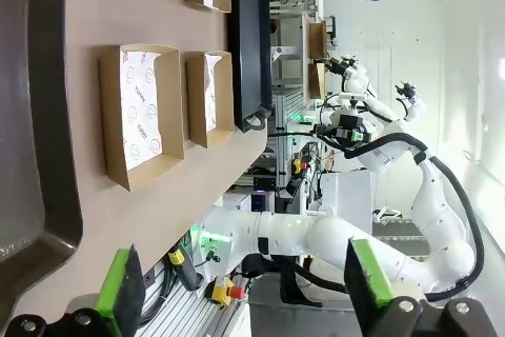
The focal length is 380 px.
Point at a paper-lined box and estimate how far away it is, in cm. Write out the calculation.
Pixel: (139, 74)
Edge pixels: (138, 44), (145, 185)
Span in pixels = sqrt((145 - 138)^2 + (185 - 44)^2) = 141 px
Actual span ≈ 15.8 cm
Depth = focal length * actual span / span in pixels = 380 * 15.8 / 141 = 42.6 cm
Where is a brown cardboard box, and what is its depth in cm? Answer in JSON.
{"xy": [221, 132], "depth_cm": 68.8}
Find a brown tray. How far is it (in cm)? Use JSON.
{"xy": [1, 202], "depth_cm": 23.4}
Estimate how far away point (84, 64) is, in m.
0.344
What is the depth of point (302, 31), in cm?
241.7
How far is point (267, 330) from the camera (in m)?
3.764
